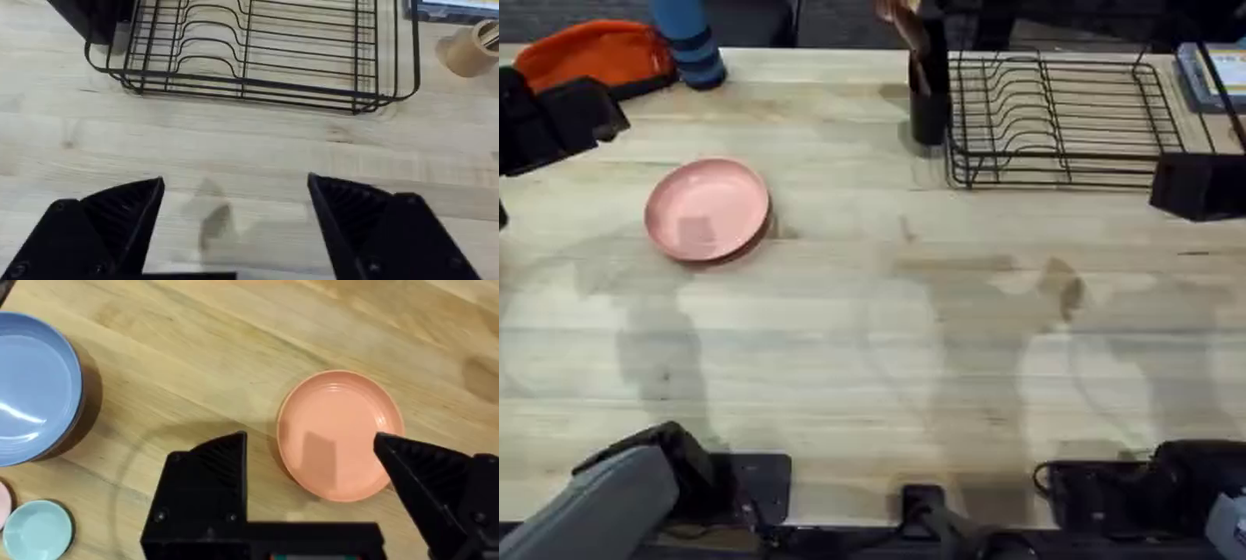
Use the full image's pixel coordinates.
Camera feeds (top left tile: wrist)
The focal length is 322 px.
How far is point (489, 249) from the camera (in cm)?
41.7
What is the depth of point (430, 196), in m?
0.435
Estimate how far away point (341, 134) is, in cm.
45.8
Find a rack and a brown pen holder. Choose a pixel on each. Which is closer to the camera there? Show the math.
Rack: pixel (253, 44), depth ≈ 49.2 cm
Brown pen holder: pixel (474, 44), depth ≈ 43.5 cm
Compare the depths: 43.5 < 49.2
Answer: brown pen holder
